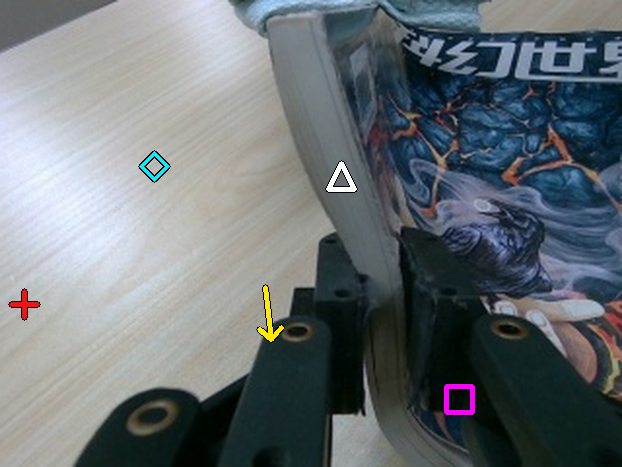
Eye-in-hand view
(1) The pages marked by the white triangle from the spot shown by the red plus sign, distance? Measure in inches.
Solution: 7.2
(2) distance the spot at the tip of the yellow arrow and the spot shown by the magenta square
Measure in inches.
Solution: 1.5
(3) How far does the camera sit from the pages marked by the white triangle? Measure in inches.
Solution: 3.2
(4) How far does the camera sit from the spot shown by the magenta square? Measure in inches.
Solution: 3.0
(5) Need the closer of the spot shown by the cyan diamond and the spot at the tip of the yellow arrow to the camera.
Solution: spot at the tip of the yellow arrow
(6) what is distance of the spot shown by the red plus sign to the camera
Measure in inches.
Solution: 7.8
